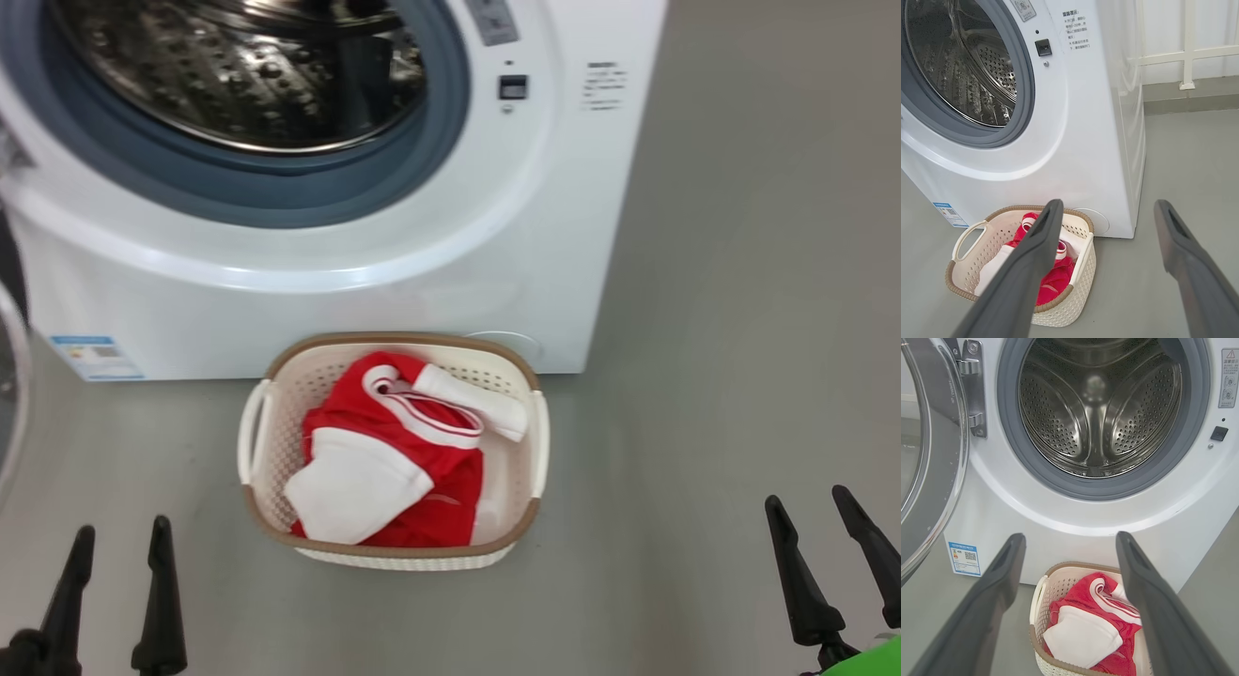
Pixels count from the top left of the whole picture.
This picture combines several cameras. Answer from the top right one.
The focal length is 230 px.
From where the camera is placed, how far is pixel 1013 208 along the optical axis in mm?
602

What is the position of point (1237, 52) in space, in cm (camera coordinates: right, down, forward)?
(74.4, -52.4, 92.2)

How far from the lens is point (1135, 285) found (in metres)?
0.484

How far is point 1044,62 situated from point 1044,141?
15.2 cm

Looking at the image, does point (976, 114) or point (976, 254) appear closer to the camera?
point (976, 254)

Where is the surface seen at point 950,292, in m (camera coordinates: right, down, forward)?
(-0.300, 0.312, 0.617)

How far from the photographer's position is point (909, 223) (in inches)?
36.07

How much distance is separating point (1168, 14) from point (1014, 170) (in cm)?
99.7

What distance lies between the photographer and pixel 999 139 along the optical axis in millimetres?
506

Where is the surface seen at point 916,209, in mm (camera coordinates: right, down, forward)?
(-602, 160, 980)

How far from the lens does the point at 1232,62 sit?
3.379 feet

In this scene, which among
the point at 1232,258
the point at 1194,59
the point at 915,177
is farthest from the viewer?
the point at 1194,59

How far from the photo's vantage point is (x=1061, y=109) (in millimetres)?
412

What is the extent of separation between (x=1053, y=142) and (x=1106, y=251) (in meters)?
0.312

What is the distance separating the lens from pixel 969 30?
69.3 centimetres

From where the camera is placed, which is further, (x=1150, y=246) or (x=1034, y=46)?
(x=1150, y=246)

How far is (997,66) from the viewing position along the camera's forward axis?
2.442 feet

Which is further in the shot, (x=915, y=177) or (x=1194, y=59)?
(x=1194, y=59)

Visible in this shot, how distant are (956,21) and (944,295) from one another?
73.2 cm

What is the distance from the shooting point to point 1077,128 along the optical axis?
408 mm

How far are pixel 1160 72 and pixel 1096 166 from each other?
0.920 metres

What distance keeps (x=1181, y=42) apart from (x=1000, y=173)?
1.025 m

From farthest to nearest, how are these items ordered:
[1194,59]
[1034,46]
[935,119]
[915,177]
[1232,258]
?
[1194,59] > [915,177] > [935,119] > [1232,258] > [1034,46]
